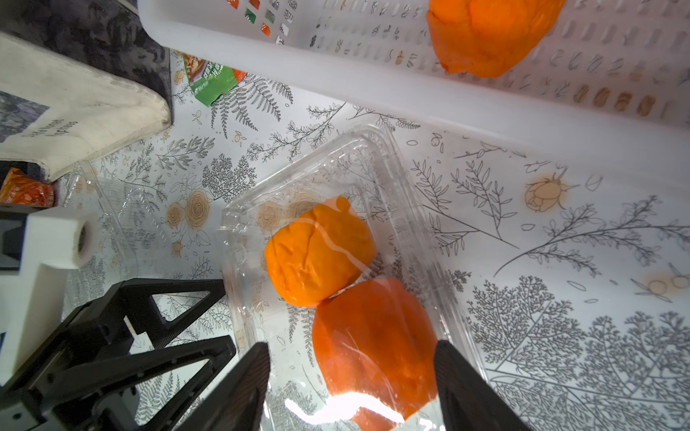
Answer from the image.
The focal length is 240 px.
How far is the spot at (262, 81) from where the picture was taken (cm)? 24.8 cm
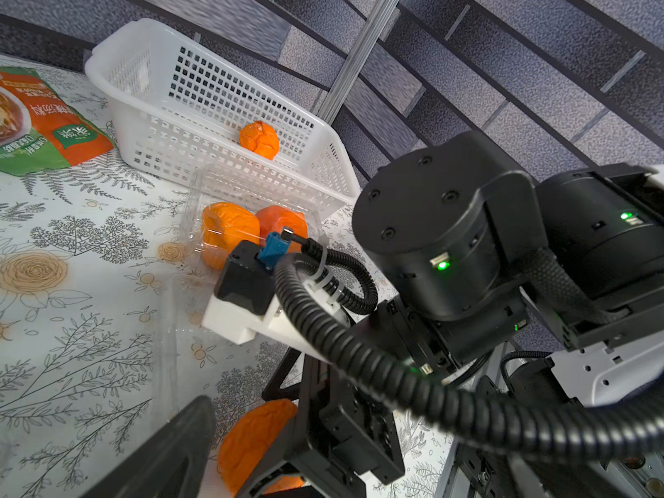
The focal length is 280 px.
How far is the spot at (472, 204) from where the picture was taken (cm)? 9.7 cm
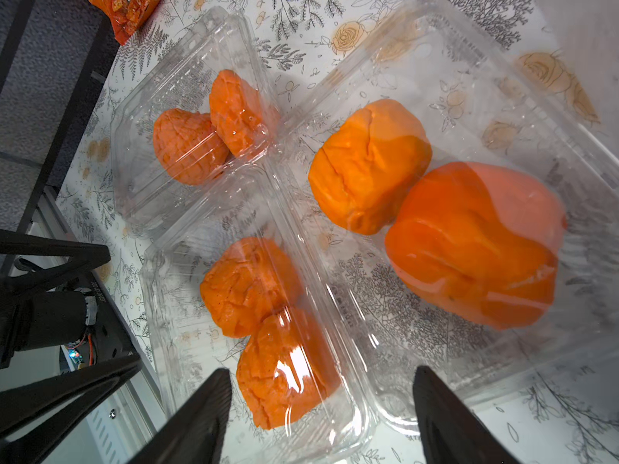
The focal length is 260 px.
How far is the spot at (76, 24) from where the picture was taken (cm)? 44.6 cm
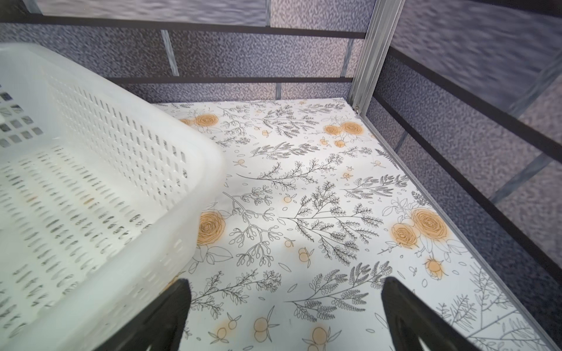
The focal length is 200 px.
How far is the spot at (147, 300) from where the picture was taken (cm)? 13.5 cm
